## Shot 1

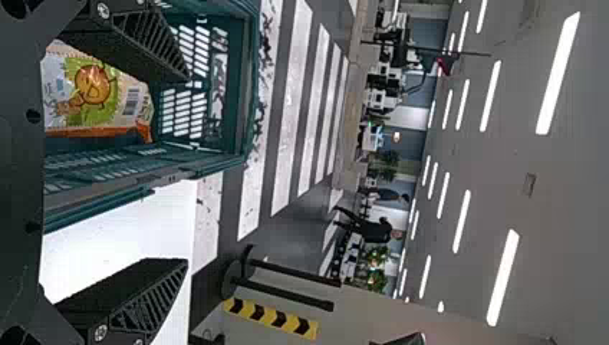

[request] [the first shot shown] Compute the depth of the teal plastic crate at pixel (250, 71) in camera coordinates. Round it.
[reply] 0.4 metres
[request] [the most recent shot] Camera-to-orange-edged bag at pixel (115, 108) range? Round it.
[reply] 0.3 metres
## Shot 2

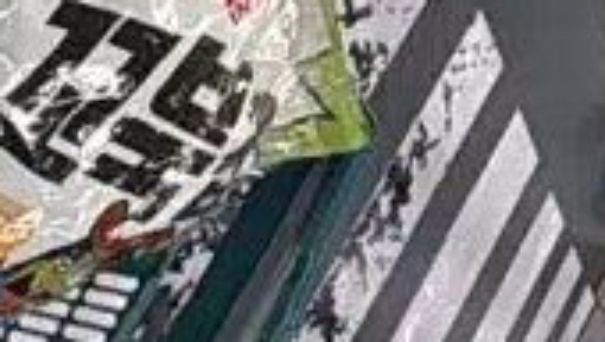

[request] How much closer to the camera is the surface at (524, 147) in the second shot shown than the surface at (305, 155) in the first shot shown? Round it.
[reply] 0.8 metres
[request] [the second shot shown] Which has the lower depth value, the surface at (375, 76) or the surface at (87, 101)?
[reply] the surface at (87, 101)
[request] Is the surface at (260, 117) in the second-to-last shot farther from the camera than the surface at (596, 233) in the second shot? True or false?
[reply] false
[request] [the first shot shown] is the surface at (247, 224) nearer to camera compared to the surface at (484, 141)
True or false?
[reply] true
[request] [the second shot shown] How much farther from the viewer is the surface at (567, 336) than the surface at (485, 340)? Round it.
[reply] 1.6 metres
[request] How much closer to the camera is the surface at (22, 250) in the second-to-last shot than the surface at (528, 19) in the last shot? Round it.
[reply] 2.8 metres
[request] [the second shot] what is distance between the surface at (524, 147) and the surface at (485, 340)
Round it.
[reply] 1.1 metres
